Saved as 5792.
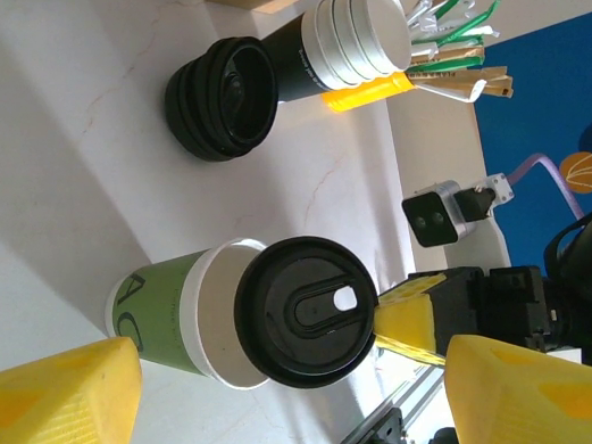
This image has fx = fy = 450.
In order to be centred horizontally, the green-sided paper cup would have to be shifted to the right.
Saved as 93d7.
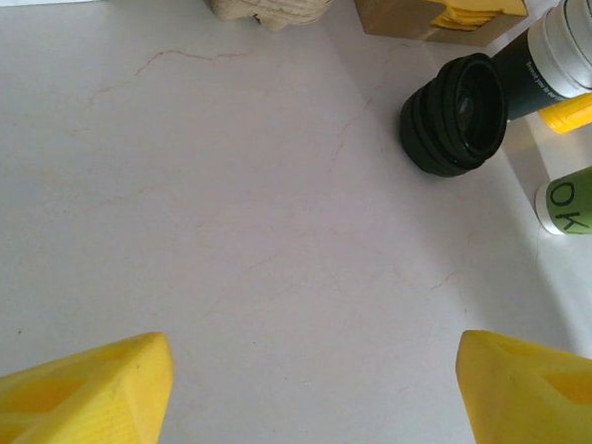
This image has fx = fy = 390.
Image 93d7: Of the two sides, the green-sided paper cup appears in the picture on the right.
